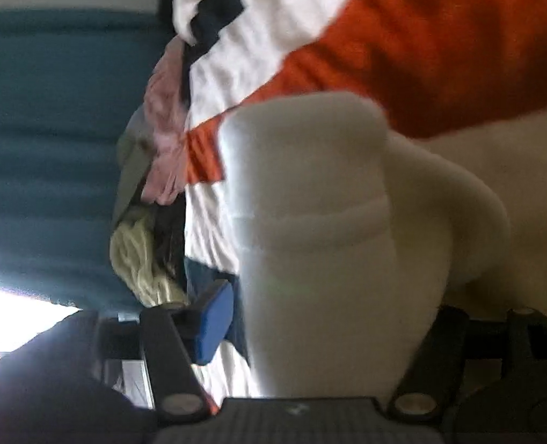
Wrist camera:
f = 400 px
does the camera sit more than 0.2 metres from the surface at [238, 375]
yep

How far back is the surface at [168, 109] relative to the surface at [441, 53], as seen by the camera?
1.12 metres

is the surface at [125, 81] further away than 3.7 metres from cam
nope

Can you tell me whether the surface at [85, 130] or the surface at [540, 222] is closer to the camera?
the surface at [540, 222]

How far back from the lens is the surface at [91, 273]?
1.57 metres

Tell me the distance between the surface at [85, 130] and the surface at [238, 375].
1.54 metres

